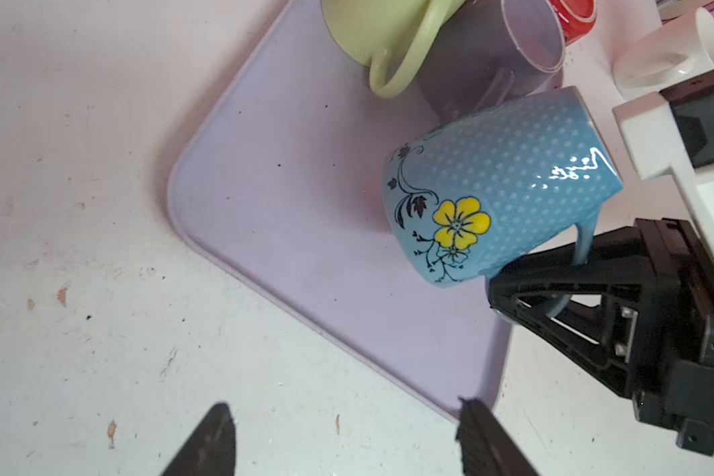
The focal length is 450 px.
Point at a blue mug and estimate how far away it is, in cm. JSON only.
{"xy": [512, 175], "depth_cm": 20.2}
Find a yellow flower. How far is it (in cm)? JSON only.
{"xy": [462, 220], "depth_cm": 21.0}
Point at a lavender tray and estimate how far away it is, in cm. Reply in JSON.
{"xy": [274, 204], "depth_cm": 27.8}
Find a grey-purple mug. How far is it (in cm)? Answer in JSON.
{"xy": [494, 58], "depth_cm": 32.4}
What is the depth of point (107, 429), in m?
0.208
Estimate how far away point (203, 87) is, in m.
0.275
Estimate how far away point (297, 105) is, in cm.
30.6
